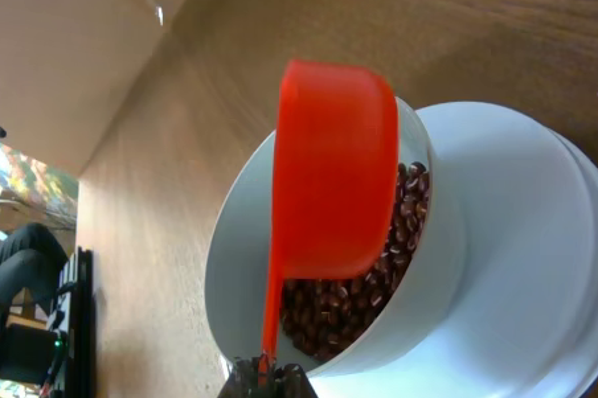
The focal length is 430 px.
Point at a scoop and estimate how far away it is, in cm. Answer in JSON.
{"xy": [336, 143], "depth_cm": 10.0}
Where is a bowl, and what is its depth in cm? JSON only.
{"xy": [416, 310], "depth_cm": 13.8}
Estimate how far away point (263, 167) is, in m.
0.22
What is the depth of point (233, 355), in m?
0.17
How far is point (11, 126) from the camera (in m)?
0.88
